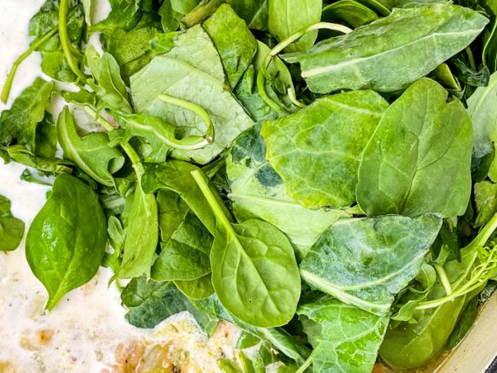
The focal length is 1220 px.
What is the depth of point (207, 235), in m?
0.42
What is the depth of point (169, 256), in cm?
40.8
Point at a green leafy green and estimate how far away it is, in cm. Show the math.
Position in the image: (389, 49)
Opposite edges: (303, 75), (485, 20)
Size in the image = √((485 − 303)² + (75 − 20)²) = 190 px
Physical size ≈ 6.0 cm
Depth = focal length × physical size ÷ size in the image = 1220 × 6.0 ÷ 190 = 38.5 cm
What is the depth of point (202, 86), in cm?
40.1
